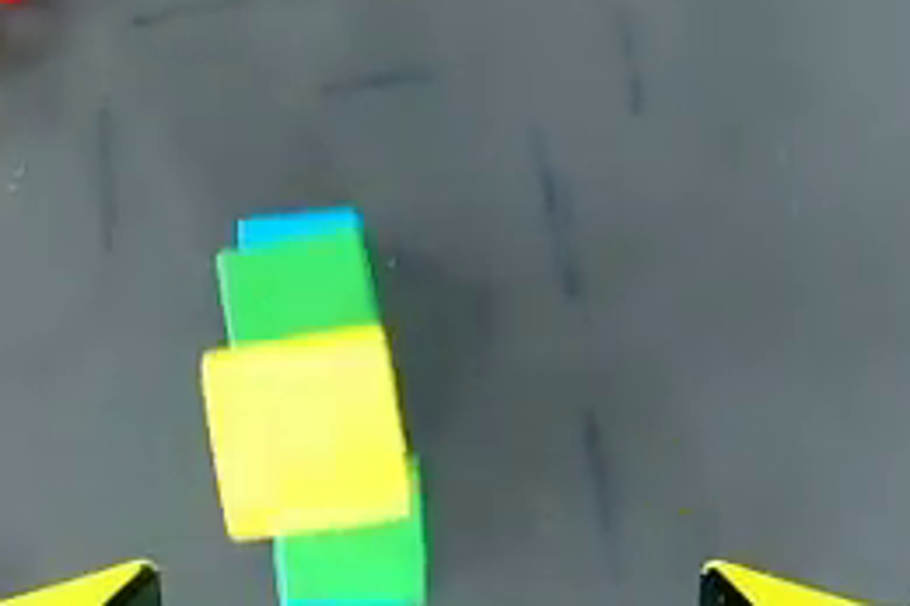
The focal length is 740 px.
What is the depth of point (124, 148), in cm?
20.5
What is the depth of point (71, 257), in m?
0.20
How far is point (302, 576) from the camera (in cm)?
14.3
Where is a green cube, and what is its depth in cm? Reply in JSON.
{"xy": [306, 285], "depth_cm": 14.6}
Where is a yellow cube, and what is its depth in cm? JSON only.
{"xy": [306, 418], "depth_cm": 11.5}
